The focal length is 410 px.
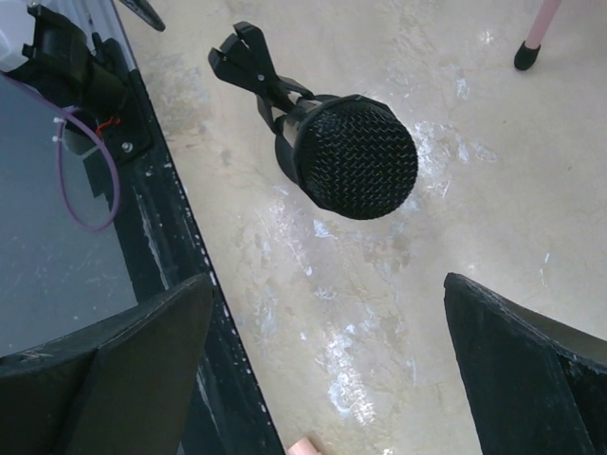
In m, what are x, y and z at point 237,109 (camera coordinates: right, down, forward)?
(-0.083, -0.150, 0.530)

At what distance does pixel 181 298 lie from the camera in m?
0.121

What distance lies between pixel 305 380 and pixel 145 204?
0.309m

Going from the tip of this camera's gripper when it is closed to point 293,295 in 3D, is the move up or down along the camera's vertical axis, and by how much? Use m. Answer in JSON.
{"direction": "down", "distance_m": 0.047}

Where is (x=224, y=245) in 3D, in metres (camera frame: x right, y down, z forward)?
(-0.095, 0.022, 0.503)

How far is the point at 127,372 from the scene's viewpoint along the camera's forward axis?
88 mm

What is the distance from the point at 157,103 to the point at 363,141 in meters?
0.506

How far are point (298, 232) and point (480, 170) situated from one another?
204 mm

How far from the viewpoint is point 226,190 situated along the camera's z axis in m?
0.516

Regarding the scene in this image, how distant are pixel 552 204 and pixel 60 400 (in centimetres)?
41.3

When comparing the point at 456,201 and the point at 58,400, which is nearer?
the point at 58,400

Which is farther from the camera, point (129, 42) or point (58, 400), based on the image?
point (129, 42)

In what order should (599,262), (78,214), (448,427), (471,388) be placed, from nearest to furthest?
(471,388), (599,262), (448,427), (78,214)

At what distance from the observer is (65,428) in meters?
0.068

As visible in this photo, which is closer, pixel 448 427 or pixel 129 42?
pixel 448 427

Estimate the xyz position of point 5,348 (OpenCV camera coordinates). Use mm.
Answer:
(-423, 172, 604)

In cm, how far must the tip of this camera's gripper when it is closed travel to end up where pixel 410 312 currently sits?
28.3

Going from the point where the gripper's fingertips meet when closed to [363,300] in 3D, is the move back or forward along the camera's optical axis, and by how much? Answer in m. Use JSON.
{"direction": "forward", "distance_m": 0.279}

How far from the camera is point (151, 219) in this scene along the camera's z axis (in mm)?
547

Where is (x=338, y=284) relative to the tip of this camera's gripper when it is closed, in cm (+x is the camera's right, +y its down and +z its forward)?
(3.0, 3.3, 29.3)

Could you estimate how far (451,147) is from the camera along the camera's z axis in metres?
0.418

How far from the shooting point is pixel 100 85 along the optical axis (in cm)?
54.8

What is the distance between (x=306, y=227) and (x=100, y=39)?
424 mm

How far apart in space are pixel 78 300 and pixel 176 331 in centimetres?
52.9

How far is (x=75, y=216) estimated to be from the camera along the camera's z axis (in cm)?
59.6

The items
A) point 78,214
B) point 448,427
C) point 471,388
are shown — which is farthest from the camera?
point 78,214

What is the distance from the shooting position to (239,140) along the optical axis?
0.521 meters
